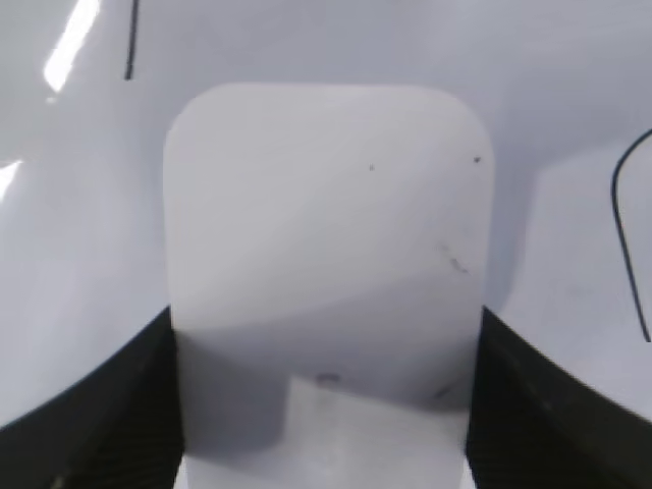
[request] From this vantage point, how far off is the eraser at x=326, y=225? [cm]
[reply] Close to 9.5 centimetres.
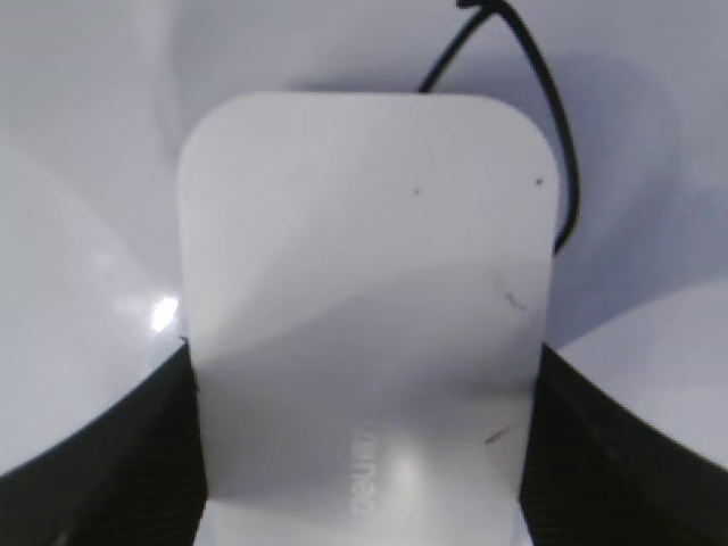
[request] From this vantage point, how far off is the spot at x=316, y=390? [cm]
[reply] Close to 10.1 centimetres.
